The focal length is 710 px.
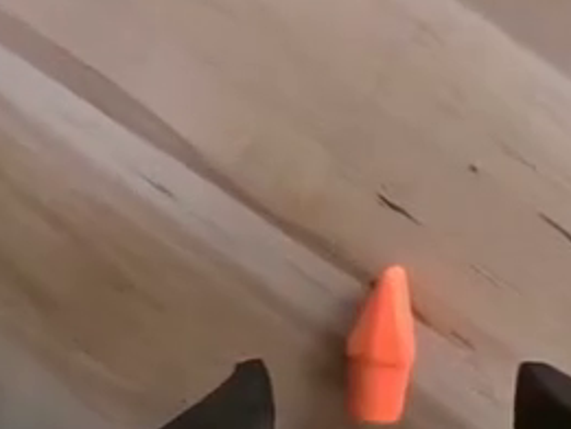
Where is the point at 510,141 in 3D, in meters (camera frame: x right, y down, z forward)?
(0.037, -0.012, 0.115)

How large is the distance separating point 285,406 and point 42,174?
5.8 centimetres

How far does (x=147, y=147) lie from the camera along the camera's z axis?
0.12m

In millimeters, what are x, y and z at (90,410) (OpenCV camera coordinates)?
(-35, 36, 129)

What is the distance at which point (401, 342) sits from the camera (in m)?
0.12

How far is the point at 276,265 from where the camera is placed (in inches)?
4.80

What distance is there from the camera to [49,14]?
0.12 meters

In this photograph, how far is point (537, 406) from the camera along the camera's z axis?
91mm

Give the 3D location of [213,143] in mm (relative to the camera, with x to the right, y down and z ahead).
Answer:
(-12, -12, 121)

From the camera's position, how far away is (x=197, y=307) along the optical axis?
4.91 inches

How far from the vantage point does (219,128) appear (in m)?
0.12

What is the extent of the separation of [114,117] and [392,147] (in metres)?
0.05

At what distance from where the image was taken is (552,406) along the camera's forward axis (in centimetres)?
8.6

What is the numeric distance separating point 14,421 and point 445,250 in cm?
8.4

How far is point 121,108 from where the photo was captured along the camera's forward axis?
12.2cm

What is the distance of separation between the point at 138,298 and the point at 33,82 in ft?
0.13

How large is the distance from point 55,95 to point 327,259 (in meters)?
0.05
